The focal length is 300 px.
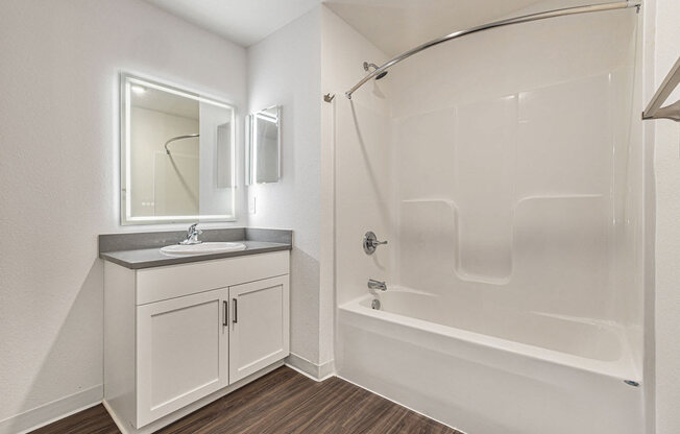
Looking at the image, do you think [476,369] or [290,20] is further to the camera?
[290,20]

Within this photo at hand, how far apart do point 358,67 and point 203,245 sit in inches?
68.4

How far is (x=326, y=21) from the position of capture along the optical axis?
198 centimetres

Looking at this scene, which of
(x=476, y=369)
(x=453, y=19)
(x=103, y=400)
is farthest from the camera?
(x=453, y=19)

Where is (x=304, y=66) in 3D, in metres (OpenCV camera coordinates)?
(-0.25, -1.05, 2.06)

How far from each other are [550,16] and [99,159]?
2413mm

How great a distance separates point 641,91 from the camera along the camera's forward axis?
1.20 metres

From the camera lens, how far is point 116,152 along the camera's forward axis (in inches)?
71.4

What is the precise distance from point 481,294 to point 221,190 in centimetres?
214

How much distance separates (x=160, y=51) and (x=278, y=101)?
0.83 meters

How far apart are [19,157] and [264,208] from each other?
135 centimetres

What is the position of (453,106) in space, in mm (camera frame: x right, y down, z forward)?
(867, -843, 2262)

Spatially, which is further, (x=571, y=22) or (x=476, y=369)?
(x=571, y=22)

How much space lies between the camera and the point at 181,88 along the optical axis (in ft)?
6.95

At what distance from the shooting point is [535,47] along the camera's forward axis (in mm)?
1930

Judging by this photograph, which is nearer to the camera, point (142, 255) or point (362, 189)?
point (142, 255)

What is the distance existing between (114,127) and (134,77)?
36 centimetres

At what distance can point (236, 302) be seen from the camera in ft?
5.76

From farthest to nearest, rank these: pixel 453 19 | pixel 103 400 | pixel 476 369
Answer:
pixel 453 19 → pixel 103 400 → pixel 476 369

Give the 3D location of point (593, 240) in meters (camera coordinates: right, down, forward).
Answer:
(1.49, 0.14, 1.73)

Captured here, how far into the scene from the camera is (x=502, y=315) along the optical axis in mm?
2029

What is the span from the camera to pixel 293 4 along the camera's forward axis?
76.7 inches

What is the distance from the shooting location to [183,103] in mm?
2131
